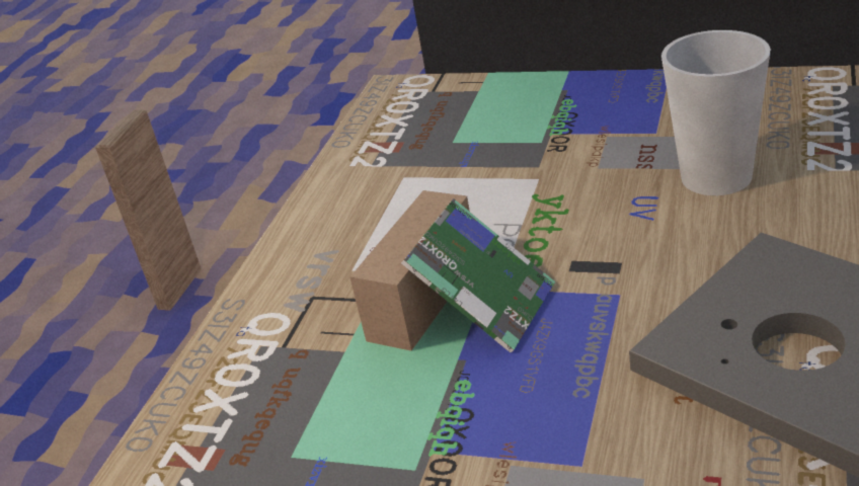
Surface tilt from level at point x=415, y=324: 90 deg
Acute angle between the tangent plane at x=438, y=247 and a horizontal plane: 41 deg
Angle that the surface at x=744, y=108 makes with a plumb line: 6 deg
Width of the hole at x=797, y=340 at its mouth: 50 mm
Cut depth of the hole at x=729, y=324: 7 mm
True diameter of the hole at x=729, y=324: 10 mm
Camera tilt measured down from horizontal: 34 deg
